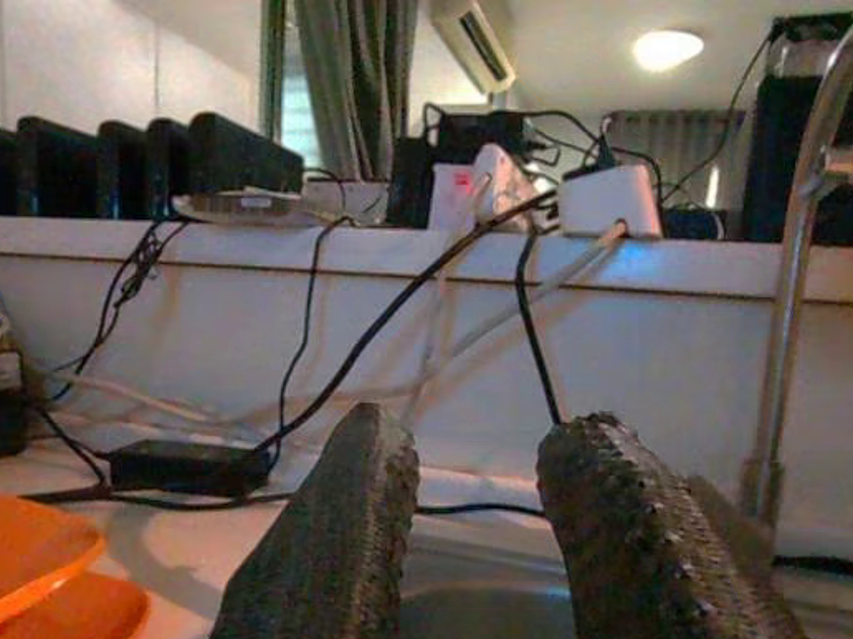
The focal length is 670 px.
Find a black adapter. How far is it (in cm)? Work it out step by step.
Position in the image: (172, 466)
Opposite edges: (109, 464), (267, 473)
Apparent size = √((267 - 109)² + (473 - 464)²) = 158 px
True size ≈ 14.4 cm
Distance = focal length × true size / apparent size = 670 × 14.4 / 158 = 61.1 cm
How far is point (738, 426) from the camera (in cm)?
48.2
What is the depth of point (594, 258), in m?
0.487
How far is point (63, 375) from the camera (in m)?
0.666
